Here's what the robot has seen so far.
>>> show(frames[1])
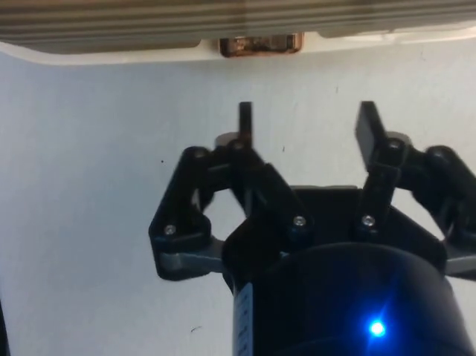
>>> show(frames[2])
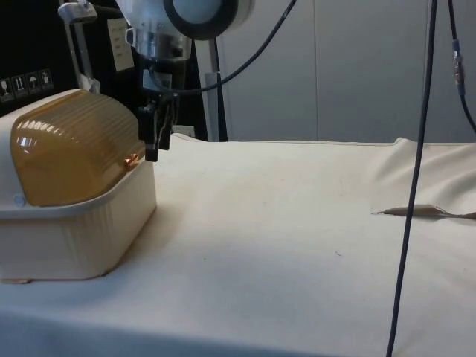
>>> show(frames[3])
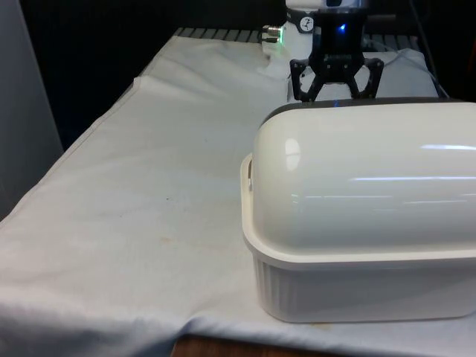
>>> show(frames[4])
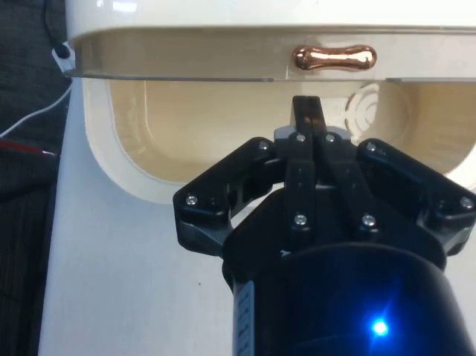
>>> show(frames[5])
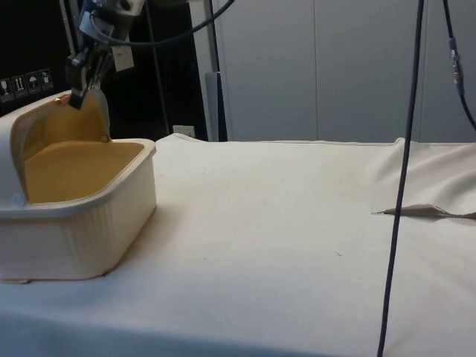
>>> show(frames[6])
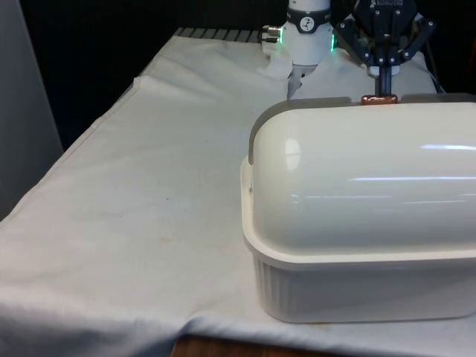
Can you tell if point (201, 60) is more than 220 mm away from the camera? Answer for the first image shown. yes
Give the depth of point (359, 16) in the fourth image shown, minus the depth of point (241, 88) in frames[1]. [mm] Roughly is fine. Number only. -166
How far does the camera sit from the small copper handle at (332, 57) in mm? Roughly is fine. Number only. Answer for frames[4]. 253
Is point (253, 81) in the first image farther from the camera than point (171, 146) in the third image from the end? no
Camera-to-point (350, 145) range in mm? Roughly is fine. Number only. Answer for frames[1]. 423
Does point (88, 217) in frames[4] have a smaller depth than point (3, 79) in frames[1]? no
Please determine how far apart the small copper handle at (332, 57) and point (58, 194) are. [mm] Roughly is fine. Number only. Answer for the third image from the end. 395
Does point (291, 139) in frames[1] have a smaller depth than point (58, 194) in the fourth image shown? yes
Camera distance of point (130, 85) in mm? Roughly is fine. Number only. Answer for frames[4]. 452
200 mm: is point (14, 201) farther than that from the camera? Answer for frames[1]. yes
